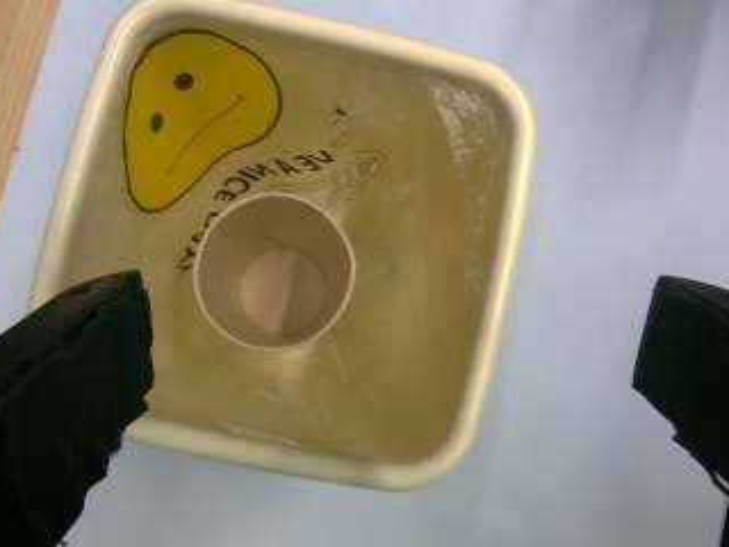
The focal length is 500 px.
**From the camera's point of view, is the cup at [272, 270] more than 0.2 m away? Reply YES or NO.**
YES

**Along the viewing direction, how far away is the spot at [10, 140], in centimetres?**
32.3 cm

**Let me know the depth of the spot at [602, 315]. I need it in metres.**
0.328 m

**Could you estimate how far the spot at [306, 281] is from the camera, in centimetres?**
30.5 cm

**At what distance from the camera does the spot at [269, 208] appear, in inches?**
9.5 in

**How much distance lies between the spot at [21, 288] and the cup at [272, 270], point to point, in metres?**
0.160 m

